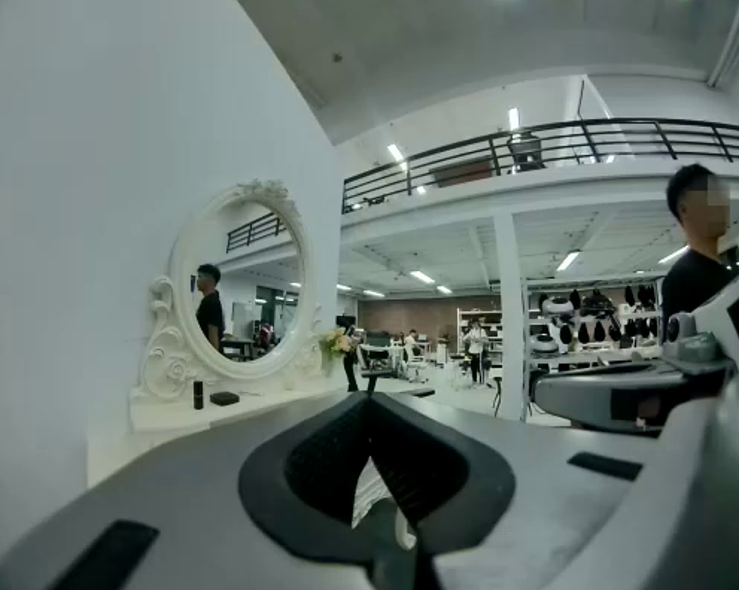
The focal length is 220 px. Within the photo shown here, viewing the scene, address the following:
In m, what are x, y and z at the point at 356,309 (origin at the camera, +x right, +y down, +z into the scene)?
(-0.367, 0.413, 6.513)

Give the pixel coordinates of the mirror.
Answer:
(251,282)

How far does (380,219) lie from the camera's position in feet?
10.53

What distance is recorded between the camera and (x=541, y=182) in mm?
2114

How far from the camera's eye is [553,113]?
2915mm

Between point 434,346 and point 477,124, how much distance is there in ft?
17.37

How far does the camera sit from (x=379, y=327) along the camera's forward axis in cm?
622.4

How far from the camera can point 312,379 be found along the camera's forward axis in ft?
2.96

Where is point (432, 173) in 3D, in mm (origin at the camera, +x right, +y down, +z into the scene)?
(930, -1770, 2976)

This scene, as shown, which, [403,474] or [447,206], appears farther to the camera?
[447,206]

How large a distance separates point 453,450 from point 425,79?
4865 mm

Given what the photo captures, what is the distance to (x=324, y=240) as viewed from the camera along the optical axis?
3.444ft

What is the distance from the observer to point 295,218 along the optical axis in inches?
33.34

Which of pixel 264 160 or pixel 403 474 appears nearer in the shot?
pixel 403 474

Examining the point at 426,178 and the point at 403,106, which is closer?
the point at 426,178

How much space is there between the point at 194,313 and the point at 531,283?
9.088 ft

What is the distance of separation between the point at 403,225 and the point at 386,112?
8.927 ft

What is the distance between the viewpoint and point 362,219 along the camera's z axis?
10.904 feet
